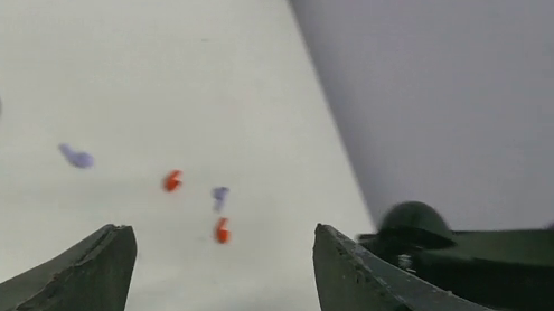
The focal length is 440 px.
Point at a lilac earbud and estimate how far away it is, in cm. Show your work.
Position in the image: (78, 159)
Endpoints: (61, 151), (92, 164)
Size in the image = sqrt((92 - 61)**2 + (164 - 151)**2) = 34 px
Real size ~ 3.1 cm
Depth = focal length * real size / size in the image = 440 * 3.1 / 34 = 40.1 cm
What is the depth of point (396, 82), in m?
0.763
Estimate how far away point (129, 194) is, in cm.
45.1
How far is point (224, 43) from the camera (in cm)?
66.0
